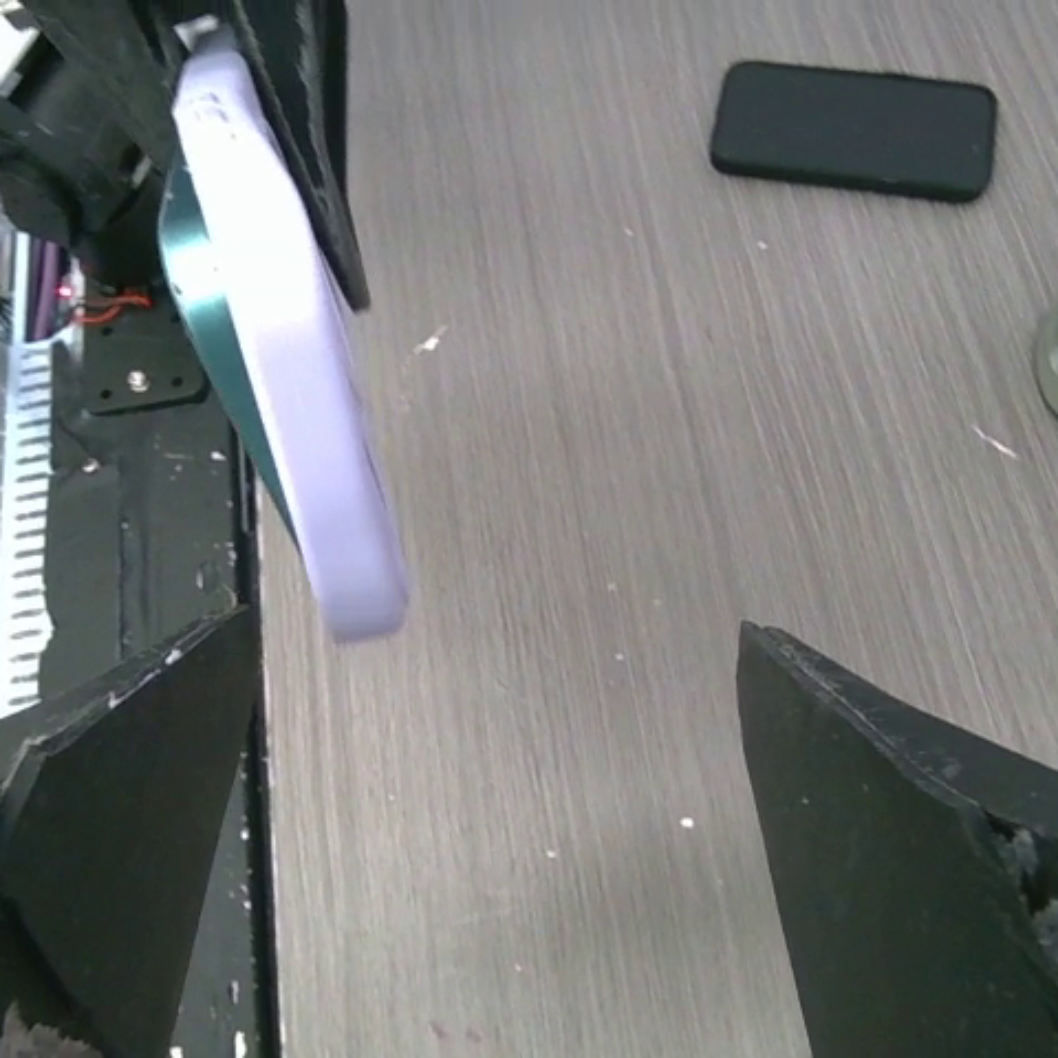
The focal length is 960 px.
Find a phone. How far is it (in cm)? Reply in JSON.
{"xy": [891, 133], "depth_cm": 52.0}
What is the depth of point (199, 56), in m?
0.182
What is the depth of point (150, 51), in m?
0.180
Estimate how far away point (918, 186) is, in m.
0.510
